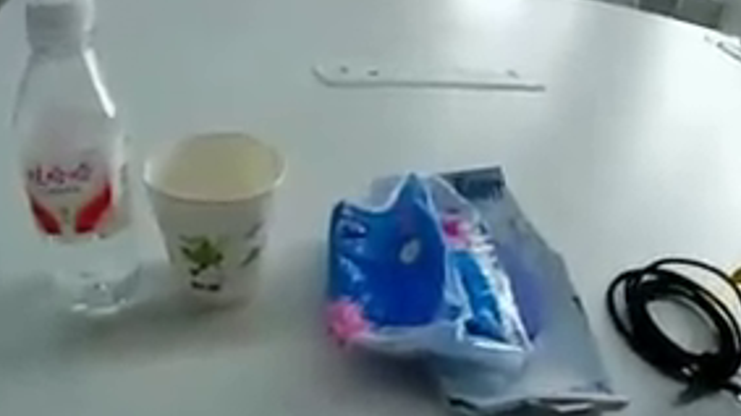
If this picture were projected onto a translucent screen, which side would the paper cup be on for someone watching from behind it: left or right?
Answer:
Right.
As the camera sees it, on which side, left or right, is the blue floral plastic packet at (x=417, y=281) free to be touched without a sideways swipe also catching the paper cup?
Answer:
Right.
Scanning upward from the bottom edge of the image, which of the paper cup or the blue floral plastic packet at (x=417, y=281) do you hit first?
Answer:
The blue floral plastic packet.
